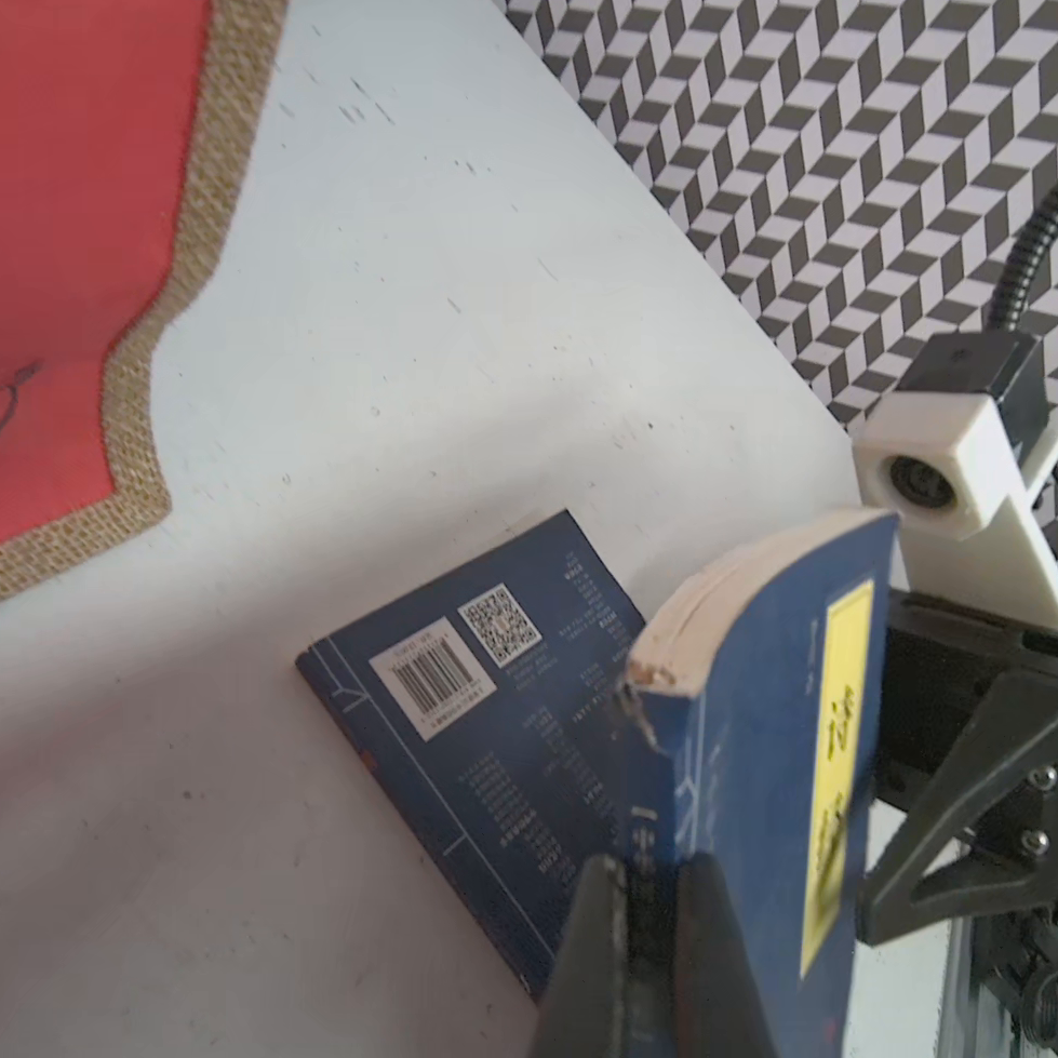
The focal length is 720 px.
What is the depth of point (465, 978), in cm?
21.6
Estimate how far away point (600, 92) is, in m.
0.694
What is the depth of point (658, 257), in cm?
60.5
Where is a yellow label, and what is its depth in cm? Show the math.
Position in the image: (843, 670)
Endpoints: (814, 959), (851, 591)
Apparent size = sqrt((851 - 814)**2 + (959 - 591)**2) = 370 px
Physical size ~ 7.2 cm
Distance from the camera = focal length * physical size / apparent size = 720 * 7.2 / 370 = 14.0 cm
